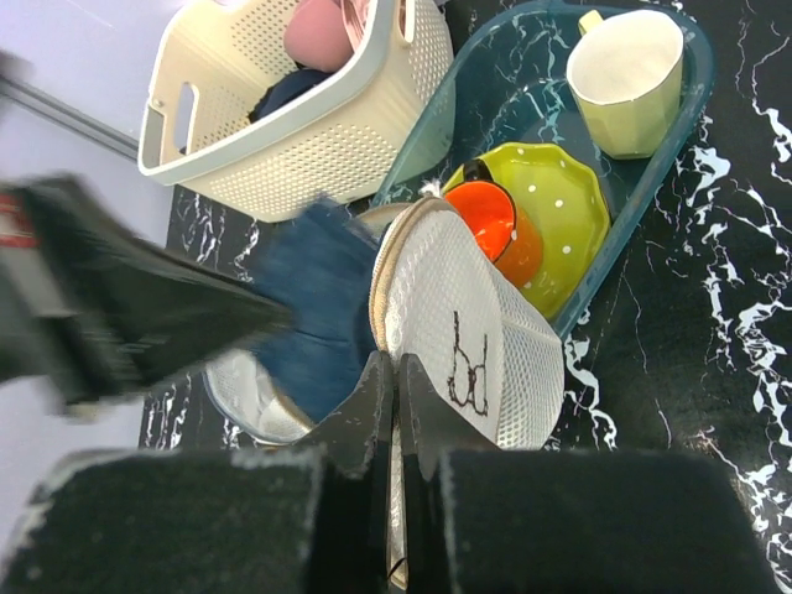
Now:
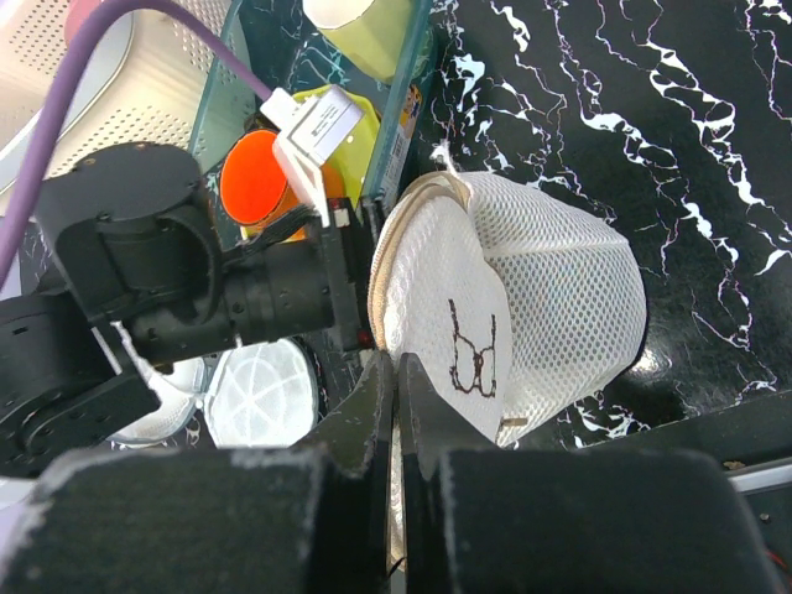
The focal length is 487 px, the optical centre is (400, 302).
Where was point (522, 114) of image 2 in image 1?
[767, 229]
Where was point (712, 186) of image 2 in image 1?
out of view
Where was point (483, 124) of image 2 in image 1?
[715, 226]
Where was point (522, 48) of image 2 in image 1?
[783, 158]
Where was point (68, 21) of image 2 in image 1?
[293, 22]
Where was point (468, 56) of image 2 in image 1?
[712, 150]
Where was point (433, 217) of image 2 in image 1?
moved
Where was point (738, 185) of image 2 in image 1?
out of view
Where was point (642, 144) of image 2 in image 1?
out of view
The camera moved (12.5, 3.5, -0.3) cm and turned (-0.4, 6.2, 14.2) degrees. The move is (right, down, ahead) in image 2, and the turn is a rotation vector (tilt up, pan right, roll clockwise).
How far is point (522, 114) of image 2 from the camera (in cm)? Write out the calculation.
In image 1: (767, 229)
Lens distortion: small
With the camera's turn undone = (767, 229) rotated by (0.4, -6.2, -14.2) degrees = (665, 155)
Disparity in x = 665 - 522 = 143 px
Pixels from centre = 665 - 400 = 265 px
Depth = (focal length × move right - pixels from centre × move ahead) / disparity = (487 × 12.5 - 265 × (-0.3)) / 143 = (6087.5 - (-79.5)) / 143 = 6167 / 143 = 43.1 cm
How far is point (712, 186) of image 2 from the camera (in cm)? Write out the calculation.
In image 1: out of view, so can't triangulate
Depth by eye ≈ 34.4 cm
